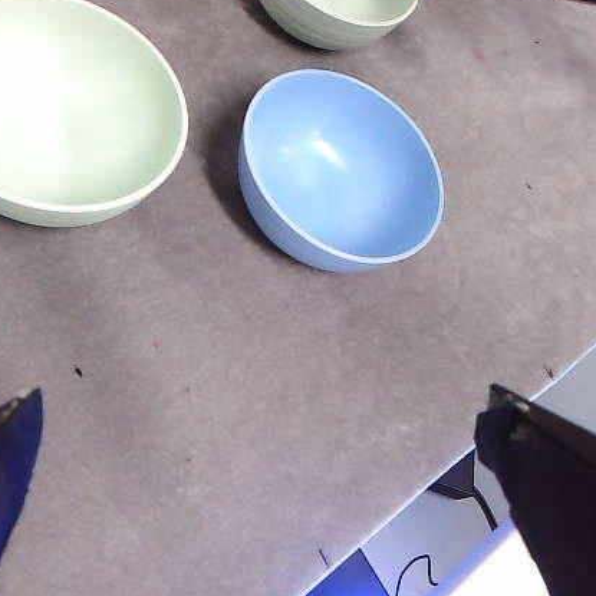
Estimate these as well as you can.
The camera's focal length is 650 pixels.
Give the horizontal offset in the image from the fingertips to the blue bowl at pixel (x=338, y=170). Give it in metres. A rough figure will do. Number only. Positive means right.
+0.05
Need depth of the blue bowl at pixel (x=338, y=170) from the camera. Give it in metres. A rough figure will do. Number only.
0.45
